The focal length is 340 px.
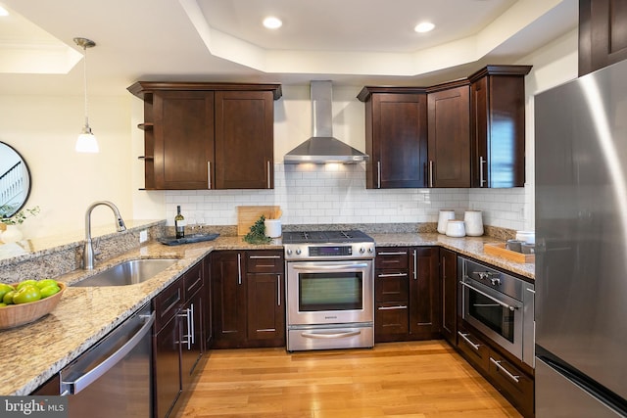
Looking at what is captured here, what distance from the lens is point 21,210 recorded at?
3672mm

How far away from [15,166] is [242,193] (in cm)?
249

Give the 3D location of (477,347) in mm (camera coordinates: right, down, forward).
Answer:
(1252, 1054, 2566)

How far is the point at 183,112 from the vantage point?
321 centimetres

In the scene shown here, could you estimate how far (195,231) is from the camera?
141 inches

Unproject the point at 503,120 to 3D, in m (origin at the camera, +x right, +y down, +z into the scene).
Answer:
(1.64, -0.76, 2.92)

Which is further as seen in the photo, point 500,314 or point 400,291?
point 400,291

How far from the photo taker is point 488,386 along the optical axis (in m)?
2.44

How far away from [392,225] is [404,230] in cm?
14

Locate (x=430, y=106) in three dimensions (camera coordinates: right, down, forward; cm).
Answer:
(116, -102, 334)

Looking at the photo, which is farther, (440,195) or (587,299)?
(440,195)

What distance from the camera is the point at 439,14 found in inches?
102

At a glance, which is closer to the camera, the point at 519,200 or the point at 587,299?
the point at 587,299

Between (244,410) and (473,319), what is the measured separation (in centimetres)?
182

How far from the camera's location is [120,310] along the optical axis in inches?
54.2

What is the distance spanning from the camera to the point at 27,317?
1.23 m

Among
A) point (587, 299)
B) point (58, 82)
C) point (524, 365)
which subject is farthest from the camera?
point (58, 82)

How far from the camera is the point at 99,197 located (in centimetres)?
374

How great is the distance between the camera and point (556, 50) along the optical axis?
261 cm

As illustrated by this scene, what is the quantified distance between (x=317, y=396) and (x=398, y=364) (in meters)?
0.79

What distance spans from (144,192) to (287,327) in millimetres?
2114

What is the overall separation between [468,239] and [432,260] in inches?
18.1

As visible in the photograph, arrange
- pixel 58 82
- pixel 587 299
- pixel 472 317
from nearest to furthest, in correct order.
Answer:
pixel 587 299, pixel 472 317, pixel 58 82
